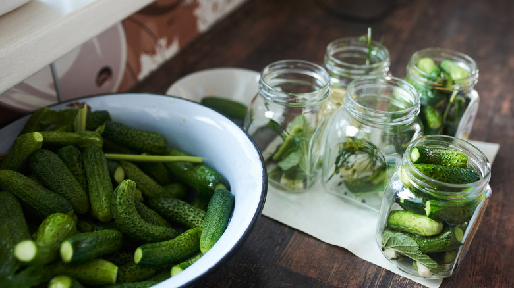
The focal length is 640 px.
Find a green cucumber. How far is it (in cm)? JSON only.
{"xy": [98, 182], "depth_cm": 70.7}
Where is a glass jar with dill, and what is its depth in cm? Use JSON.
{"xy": [369, 137], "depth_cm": 77.9}
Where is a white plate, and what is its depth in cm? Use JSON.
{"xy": [217, 84], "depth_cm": 101.5}
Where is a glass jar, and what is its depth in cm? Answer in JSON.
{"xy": [433, 210], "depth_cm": 67.4}
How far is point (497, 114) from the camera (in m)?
1.02
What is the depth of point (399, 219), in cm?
70.5
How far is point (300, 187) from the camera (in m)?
0.84
